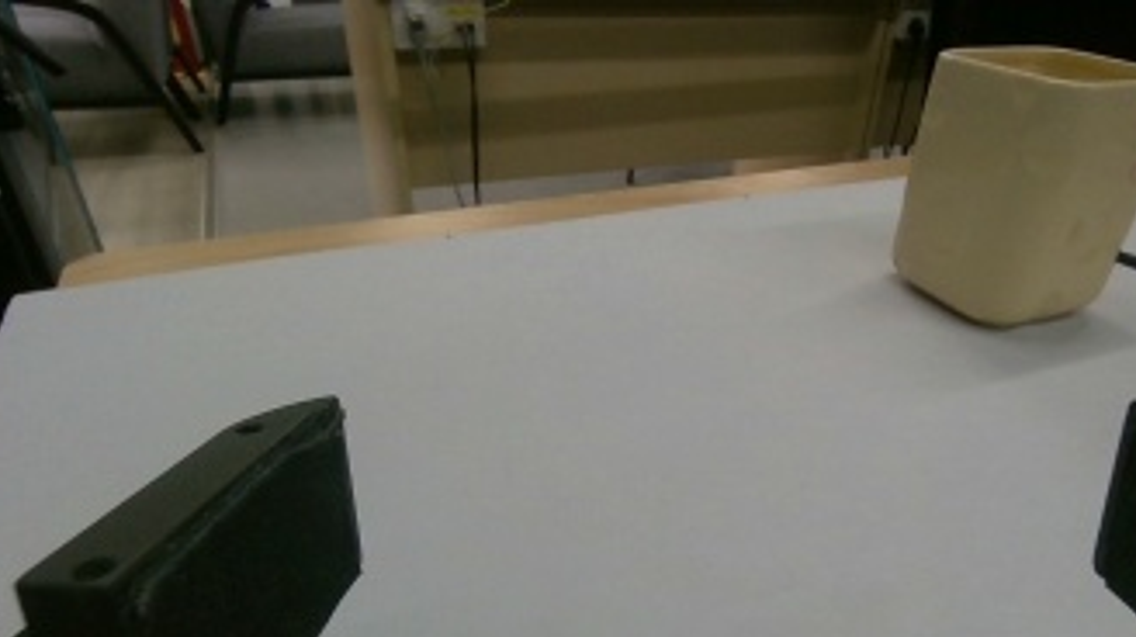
Find the true width of the cup. Report lengths in centimetres. A rough figure will do. Spell it out.
Answer: Ten centimetres
